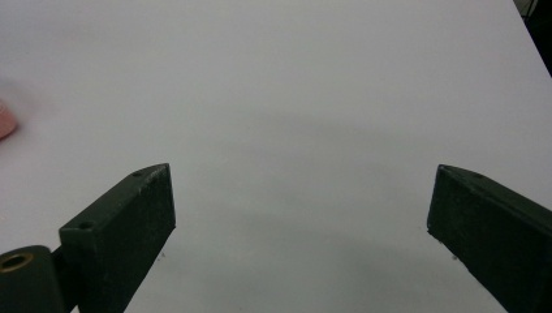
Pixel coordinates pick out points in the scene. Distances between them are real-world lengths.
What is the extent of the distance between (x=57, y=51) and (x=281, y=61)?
0.538 feet

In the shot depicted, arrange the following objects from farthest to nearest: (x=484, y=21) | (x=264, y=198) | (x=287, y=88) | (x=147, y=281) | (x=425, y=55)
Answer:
(x=484, y=21), (x=425, y=55), (x=287, y=88), (x=264, y=198), (x=147, y=281)

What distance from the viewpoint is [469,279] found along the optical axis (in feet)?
0.37

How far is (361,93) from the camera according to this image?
7.03 inches

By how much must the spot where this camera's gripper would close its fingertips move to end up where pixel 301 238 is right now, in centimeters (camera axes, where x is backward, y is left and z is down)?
(-1.2, -0.2, 2.9)

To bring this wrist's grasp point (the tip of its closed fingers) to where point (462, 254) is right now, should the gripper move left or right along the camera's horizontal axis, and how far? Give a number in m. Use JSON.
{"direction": "right", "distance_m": 0.042}

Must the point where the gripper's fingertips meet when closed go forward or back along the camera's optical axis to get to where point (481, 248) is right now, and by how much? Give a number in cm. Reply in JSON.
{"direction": "back", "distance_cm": 4.2}

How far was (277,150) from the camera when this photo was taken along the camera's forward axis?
0.15 metres

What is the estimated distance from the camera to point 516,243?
6.1 cm

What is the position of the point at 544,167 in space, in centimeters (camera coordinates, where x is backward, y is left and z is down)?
(-14.6, -13.9, 0.6)

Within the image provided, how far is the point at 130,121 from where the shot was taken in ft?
0.54

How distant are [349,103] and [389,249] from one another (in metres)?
0.09

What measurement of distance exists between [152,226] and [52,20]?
0.25 m

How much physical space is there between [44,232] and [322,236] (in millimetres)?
123

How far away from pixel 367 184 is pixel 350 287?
0.05 m

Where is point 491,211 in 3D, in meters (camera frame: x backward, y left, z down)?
(-0.067, -0.052, 0.013)

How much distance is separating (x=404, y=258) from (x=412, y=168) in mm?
48

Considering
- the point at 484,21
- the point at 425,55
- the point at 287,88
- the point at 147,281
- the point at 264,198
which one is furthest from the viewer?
the point at 484,21

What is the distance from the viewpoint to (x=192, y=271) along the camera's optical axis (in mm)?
115

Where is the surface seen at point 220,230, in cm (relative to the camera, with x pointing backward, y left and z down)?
(-12.6, 2.4, 3.3)

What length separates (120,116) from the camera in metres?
0.17

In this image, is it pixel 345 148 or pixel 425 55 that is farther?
pixel 425 55

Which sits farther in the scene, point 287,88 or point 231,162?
point 287,88

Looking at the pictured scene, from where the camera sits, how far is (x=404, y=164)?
147 mm

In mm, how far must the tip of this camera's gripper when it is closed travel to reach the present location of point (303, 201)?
27

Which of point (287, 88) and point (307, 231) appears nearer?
point (307, 231)

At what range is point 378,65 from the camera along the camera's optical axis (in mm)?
195
